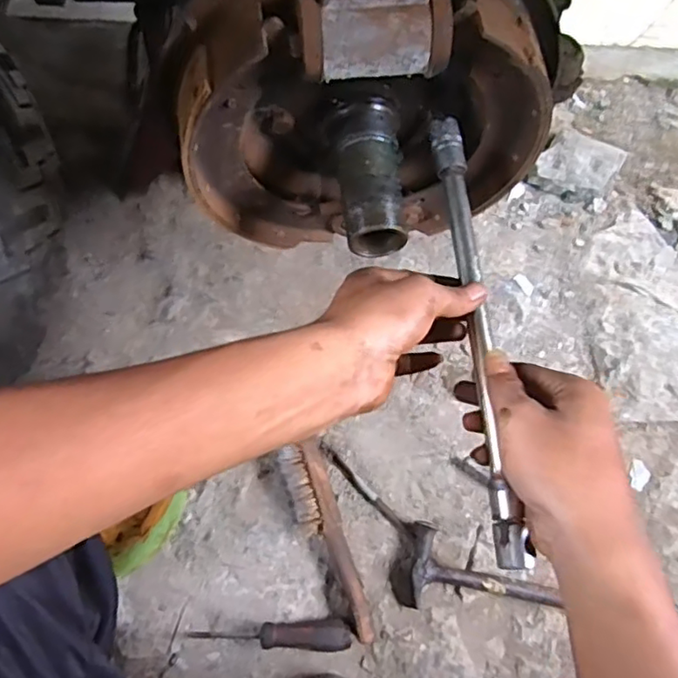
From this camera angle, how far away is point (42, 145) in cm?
68.7

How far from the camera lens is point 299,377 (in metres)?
0.31

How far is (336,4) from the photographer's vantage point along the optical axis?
1.055ft

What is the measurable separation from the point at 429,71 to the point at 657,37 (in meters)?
0.86

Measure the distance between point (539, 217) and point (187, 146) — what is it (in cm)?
61.3

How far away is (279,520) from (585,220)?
1.931 feet

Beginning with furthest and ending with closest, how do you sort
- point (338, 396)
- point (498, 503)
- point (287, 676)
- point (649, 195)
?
point (649, 195) > point (287, 676) > point (498, 503) > point (338, 396)

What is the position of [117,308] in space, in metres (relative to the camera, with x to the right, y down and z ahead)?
(-0.292, -0.041, 0.795)

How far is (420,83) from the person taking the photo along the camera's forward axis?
1.406ft

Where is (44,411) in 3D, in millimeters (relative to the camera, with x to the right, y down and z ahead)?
(-126, 31, 258)

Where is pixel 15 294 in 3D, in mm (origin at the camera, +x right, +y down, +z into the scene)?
(-333, -45, 623)

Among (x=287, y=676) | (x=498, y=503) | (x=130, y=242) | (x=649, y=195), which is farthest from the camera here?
(x=649, y=195)

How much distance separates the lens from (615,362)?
788mm

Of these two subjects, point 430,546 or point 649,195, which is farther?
point 649,195

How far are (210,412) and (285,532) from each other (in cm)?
45.3

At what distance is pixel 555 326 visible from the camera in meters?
0.81

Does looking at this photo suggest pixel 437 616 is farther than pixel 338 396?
Yes

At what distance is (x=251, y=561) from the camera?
681 millimetres

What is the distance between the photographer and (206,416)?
28.5cm

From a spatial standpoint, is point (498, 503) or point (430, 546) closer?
point (498, 503)

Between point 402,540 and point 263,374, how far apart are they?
477mm

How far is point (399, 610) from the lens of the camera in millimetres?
667

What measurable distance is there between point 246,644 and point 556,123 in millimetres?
823
